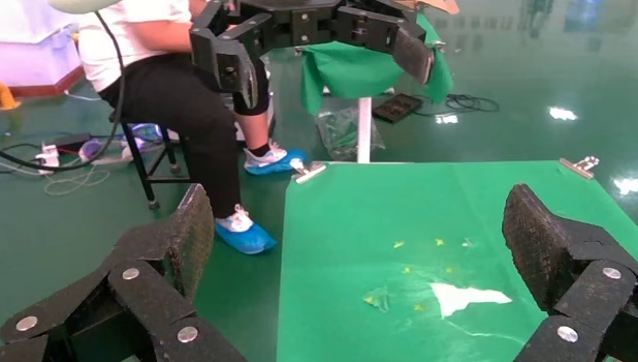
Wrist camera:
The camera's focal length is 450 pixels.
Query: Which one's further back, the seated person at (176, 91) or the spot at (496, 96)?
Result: It would be the spot at (496, 96).
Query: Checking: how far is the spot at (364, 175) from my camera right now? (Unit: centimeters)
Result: Around 93.4 centimeters.
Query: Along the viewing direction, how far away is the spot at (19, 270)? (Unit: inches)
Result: It's 66.2 inches away.
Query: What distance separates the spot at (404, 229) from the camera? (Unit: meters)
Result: Depth: 0.793 meters.
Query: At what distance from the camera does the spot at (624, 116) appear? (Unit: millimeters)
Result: Looks like 2435 millimeters.
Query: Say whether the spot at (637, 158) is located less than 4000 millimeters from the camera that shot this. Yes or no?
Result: yes
